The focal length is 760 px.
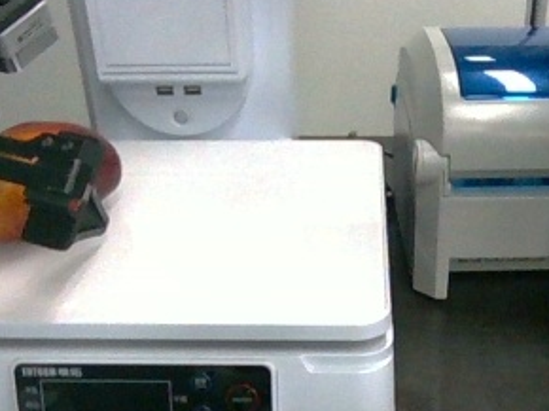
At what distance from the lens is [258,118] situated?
70.7 cm

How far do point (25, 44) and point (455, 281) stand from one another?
0.35 m

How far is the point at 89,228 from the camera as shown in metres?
0.40

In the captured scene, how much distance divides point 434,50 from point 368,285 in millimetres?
220

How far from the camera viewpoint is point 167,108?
27.56 inches

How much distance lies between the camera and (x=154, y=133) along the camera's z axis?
718 mm

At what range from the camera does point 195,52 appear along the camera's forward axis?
653 mm

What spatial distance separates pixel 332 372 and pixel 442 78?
23.7 centimetres

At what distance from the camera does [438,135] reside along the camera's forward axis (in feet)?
1.69

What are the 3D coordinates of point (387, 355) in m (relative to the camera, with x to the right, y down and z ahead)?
(0.058, 0.077, 0.386)

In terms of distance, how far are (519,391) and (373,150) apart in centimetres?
23.0

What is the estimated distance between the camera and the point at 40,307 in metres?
0.40

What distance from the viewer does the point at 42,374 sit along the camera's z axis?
0.39m

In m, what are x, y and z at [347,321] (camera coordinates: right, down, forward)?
(0.036, 0.057, 0.373)

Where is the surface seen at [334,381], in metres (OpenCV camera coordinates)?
(0.030, 0.089, 0.378)

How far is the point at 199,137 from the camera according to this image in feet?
2.35
